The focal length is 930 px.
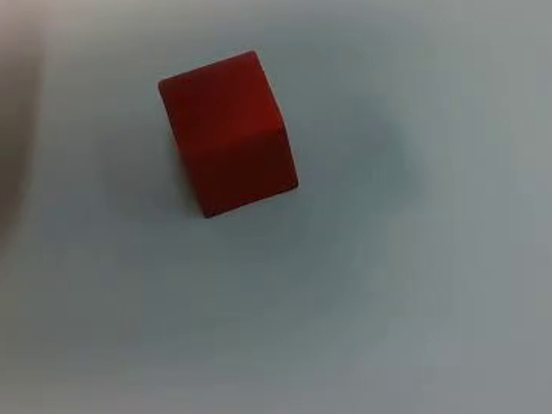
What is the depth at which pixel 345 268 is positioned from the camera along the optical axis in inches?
16.81

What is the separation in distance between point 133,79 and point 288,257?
148 mm

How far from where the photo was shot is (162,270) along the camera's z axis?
0.443m

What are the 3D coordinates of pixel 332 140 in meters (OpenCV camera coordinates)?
(0.029, -0.033, 0.470)

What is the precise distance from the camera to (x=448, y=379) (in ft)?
1.273

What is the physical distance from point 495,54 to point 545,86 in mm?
33

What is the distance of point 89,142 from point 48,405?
0.146 meters

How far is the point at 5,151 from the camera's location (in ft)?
1.648

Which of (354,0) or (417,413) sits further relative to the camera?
(354,0)

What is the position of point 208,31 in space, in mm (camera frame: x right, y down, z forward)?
(-37, -97, 526)

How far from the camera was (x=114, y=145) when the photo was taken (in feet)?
1.617

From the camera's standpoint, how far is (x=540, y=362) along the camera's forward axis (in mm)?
385

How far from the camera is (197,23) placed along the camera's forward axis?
531 millimetres

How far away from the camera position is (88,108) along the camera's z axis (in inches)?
20.06

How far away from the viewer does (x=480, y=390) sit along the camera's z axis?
38.2 centimetres

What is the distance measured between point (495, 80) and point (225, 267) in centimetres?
16.8

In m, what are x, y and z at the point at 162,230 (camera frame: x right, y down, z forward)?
(-0.055, 0.011, 0.457)

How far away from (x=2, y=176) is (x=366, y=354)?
0.710 feet
